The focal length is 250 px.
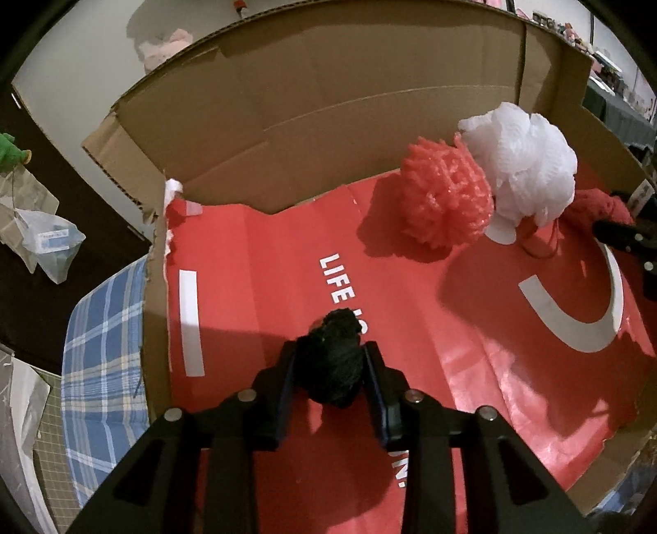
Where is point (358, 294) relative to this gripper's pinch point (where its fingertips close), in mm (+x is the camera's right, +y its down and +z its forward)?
(17, -29, 15)

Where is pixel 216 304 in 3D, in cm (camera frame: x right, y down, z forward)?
(-6.1, 1.1, 12.6)

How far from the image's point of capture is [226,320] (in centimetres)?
12.4

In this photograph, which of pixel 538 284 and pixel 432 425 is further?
pixel 538 284

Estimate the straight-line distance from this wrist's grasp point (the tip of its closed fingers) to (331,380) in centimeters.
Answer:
3.2

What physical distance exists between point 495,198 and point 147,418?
0.302 m

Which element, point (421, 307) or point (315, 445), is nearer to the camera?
point (315, 445)

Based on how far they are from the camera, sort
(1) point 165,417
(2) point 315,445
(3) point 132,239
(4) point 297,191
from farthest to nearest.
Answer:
1. (3) point 132,239
2. (4) point 297,191
3. (2) point 315,445
4. (1) point 165,417

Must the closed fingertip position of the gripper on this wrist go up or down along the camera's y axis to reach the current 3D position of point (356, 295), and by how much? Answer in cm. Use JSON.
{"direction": "up", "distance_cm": 2.9}

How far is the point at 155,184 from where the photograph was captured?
0.112 metres

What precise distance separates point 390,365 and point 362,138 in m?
0.143

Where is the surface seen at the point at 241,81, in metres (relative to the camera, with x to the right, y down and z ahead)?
(-0.045, -0.106, 0.093)

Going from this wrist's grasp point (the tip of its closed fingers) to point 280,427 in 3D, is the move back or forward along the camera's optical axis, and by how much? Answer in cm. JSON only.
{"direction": "back", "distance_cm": 5.9}

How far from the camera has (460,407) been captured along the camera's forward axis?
0.105 m

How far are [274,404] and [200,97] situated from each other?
14.8cm

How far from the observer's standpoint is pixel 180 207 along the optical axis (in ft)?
0.433

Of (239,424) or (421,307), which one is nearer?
(239,424)

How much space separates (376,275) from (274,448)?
0.359ft

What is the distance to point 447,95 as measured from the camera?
0.407 ft

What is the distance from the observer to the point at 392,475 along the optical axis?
0.098 m

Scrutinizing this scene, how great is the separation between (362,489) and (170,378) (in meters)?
0.107

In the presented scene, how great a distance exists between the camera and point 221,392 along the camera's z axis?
104 millimetres

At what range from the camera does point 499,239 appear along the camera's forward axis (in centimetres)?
13.8

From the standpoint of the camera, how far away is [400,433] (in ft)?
0.220

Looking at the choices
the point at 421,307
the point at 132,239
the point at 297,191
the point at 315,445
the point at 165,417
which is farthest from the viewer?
the point at 132,239

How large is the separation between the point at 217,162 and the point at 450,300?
16.1 centimetres

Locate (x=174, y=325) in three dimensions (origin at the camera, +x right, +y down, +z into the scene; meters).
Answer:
(-0.074, 0.020, 0.103)
